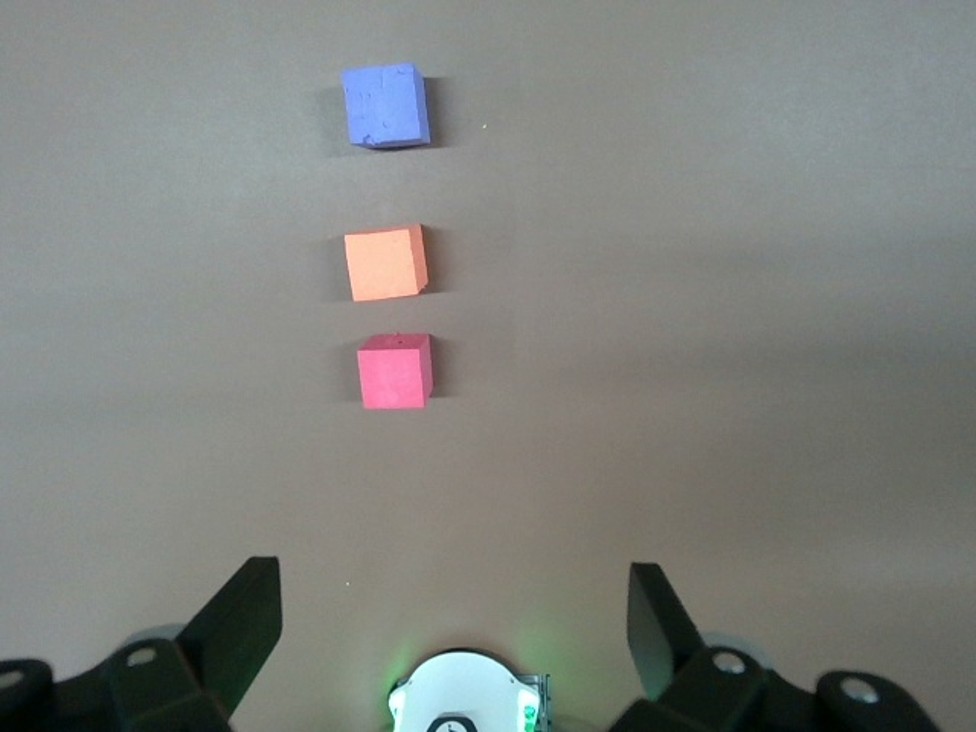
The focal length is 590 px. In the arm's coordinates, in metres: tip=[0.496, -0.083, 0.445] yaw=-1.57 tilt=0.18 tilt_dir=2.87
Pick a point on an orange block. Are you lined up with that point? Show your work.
Orange block: pixel (385, 258)
Where the gripper would land: (503, 319)
Error right in the picture ≈ -0.101 m
Error up in the picture ≈ 0.068 m
Picture right, in the arm's axes = (cos(yaw), sin(yaw)) = (cos(-1.57), sin(-1.57)) = (0.001, -1.000)
Picture up, in the arm's axes = (-sin(yaw), cos(yaw)) = (1.000, 0.001)
Move = error right * picture right + error up * picture up = -0.101 * (0.001, -1.000) + 0.068 * (1.000, 0.001) = (0.068, 0.101) m
New position = tip + move = (0.496, -0.083) + (0.068, 0.101) = (0.564, 0.018) m
Distance to move = sqrt(0.068^2 + 0.101^2) = 0.122 m
Lined up (within 0.02 m)? 0.122 >= 0.02, so no
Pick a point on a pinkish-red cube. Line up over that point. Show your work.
Pinkish-red cube: pixel (394, 359)
Where the gripper would land: (503, 319)
Error right in the picture ≈ -0.101 m
Error up in the picture ≈ -0.026 m
Picture right, in the arm's axes = (cos(yaw), sin(yaw)) = (cos(-1.57), sin(-1.57)) = (0.001, -1.000)
Picture up, in the arm's axes = (-sin(yaw), cos(yaw)) = (1.000, 0.001)
Move = error right * picture right + error up * picture up = -0.101 * (0.001, -1.000) + (-0.026) * (1.000, 0.001) = (-0.026, 0.101) m
New position = tip + move = (0.496, -0.083) + (-0.026, 0.101) = (0.470, 0.018) m
Distance to move = sqrt((-0.026)^2 + 0.101^2) = 0.104 m
Already lined up (within 0.02 m)? 0.104 >= 0.02, so no
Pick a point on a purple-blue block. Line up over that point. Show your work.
Purple-blue block: pixel (385, 95)
Where the gripper would land: (503, 319)
Error right in the picture ≈ -0.092 m
Error up in the picture ≈ 0.202 m
Picture right, in the arm's axes = (cos(yaw), sin(yaw)) = (cos(-1.57), sin(-1.57)) = (0.001, -1.000)
Picture up, in the arm's axes = (-sin(yaw), cos(yaw)) = (1.000, 0.001)
Move = error right * picture right + error up * picture up = -0.092 * (0.001, -1.000) + 0.202 * (1.000, 0.001) = (0.202, 0.092) m
New position = tip + move = (0.496, -0.083) + (0.202, 0.092) = (0.698, 0.009) m
Distance to move = sqrt(0.202^2 + 0.092^2) = 0.222 m
Already lined up (within 0.02 m)? 0.222 >= 0.02, so no
